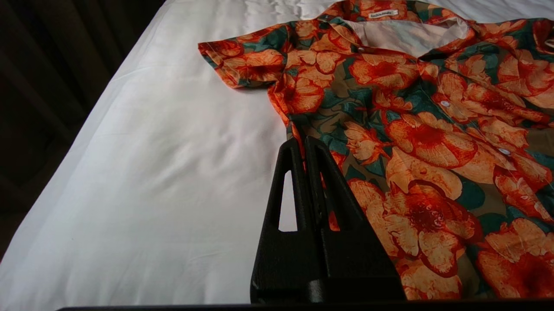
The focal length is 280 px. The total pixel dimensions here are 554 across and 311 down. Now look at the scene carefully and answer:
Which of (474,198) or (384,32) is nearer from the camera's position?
(474,198)

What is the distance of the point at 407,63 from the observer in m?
0.465

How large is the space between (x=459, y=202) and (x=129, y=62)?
1.755ft

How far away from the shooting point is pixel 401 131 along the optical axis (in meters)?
0.379

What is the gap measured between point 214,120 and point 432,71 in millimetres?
345

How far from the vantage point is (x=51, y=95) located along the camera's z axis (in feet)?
3.759

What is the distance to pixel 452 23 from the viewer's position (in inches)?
22.67

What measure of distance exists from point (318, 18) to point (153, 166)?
44.1cm

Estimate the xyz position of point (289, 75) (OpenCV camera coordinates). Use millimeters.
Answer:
(19, -139, 457)

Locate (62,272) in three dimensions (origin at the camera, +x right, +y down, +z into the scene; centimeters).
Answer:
(-19.0, 9.9, 24.7)

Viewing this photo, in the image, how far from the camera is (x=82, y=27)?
1117 millimetres

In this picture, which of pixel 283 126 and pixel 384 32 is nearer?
pixel 283 126

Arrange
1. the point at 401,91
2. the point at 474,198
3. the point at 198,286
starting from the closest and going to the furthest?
the point at 198,286 < the point at 474,198 < the point at 401,91

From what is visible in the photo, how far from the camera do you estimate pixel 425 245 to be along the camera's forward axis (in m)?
0.282

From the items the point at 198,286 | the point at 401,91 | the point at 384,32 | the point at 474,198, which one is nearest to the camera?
the point at 198,286

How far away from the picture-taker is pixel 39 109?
106.8 cm

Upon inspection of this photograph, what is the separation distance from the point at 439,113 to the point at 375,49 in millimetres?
172

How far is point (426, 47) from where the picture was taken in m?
0.553

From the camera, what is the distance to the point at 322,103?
1.324 ft

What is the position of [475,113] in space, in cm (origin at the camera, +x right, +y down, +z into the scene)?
(28.8, -7.0, 40.8)

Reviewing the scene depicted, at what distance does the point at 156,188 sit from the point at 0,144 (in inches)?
40.79

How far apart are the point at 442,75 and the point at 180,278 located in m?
0.461

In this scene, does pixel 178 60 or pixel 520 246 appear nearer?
pixel 520 246
